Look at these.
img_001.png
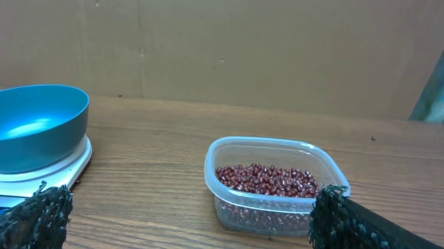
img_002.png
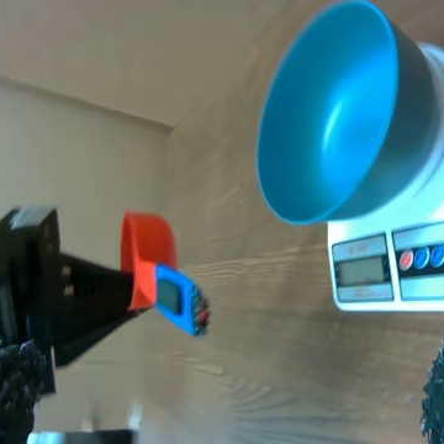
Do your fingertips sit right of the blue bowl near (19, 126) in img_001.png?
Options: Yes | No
Yes
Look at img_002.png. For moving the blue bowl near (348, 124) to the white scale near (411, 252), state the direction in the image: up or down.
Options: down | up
down
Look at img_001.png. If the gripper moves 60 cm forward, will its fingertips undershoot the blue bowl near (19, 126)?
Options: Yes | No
No
